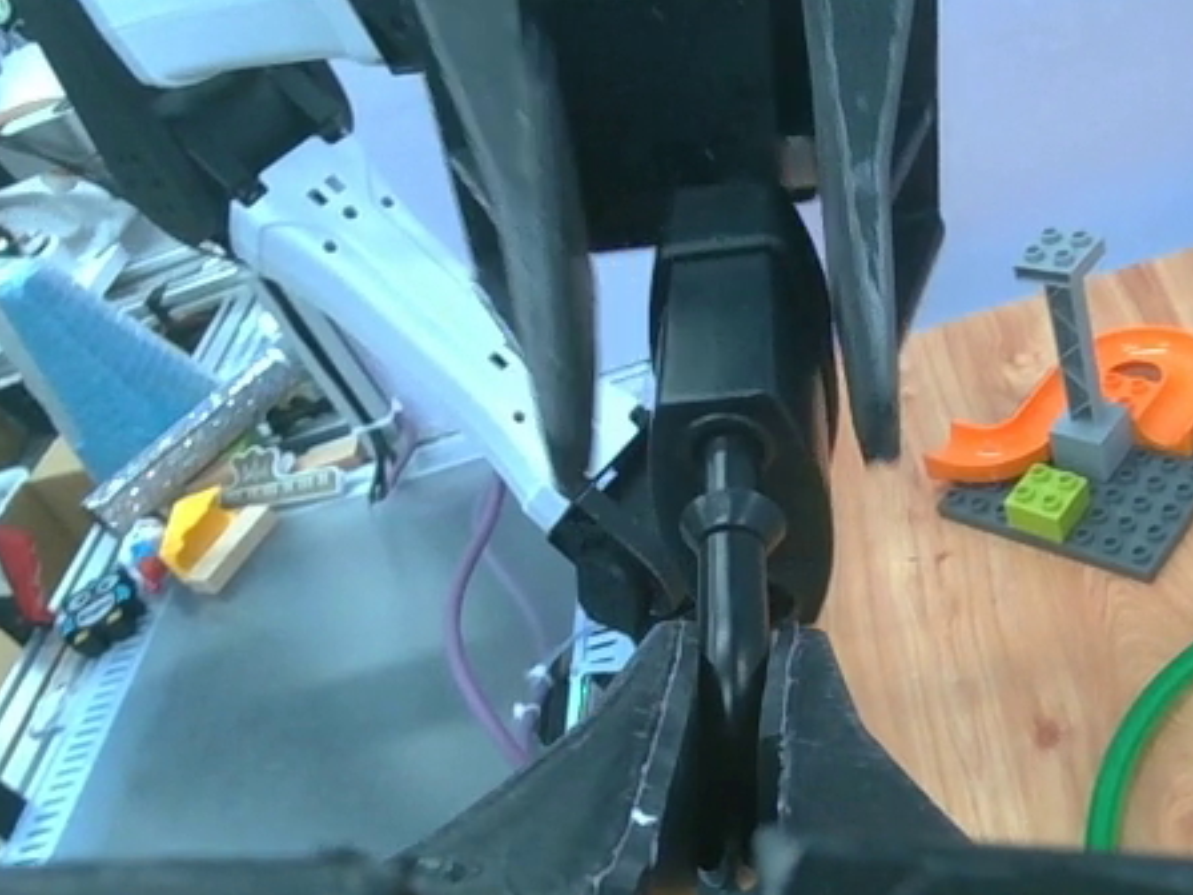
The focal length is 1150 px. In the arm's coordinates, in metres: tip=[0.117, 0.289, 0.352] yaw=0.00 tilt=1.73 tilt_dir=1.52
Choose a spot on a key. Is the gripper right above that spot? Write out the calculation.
Key: pixel (725, 555)
Where the gripper would land: (723, 656)
Error right in the picture: about 0.006 m
Error up in the picture: about 0.002 m
Picture right, in the arm's axes = (cos(yaw), sin(yaw)) = (cos(0.00), sin(0.00)) = (1.000, 0.000)
Picture up, in the arm's axes = (-sin(yaw), cos(yaw)) = (0.000, 1.000)
Move = error right * picture right + error up * picture up = 0.006 * (1.000, 0.000) + 0.002 * (0.000, 1.000) = (0.006, 0.002) m
New position = tip + move = (0.117, 0.289) + (0.006, 0.002) = (0.123, 0.291) m
Length of the move = sqrt(0.006^2 + 0.002^2) = 0.006 m
Lined up (within 0.02 m)? 0.006 < 0.02, so yes
